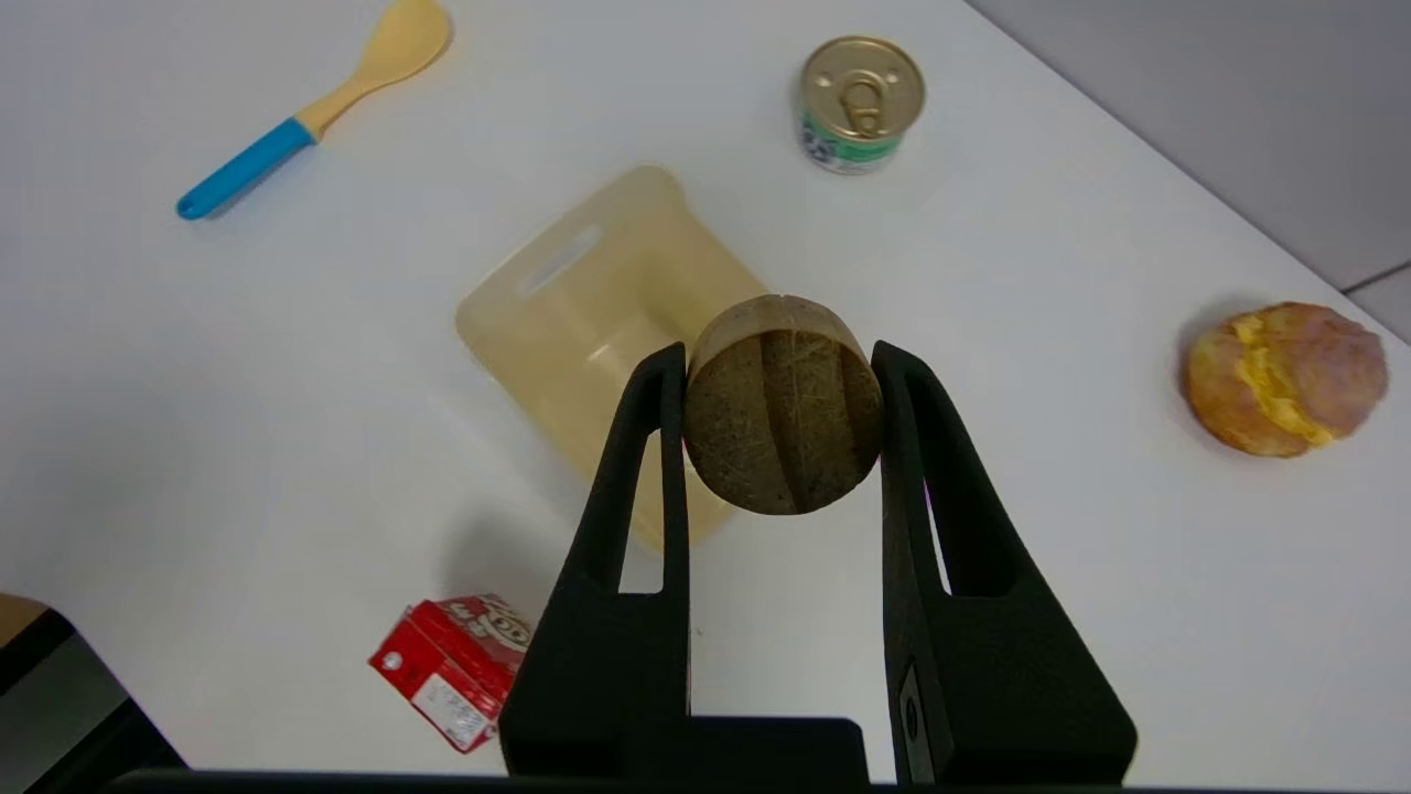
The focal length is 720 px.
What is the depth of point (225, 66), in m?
0.41
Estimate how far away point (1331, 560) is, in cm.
36.4
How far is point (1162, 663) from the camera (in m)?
0.35
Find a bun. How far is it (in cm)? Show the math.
Location: (1286, 378)
Opposite edges: (1266, 307), (1304, 453)
Size in pixels = sqrt((1304 - 1266)^2 + (453 - 307)^2) = 151 px
Physical size: about 7.4 cm
Depth = focal length * physical size / size in pixels = 720 * 7.4 / 151 = 35.3 cm
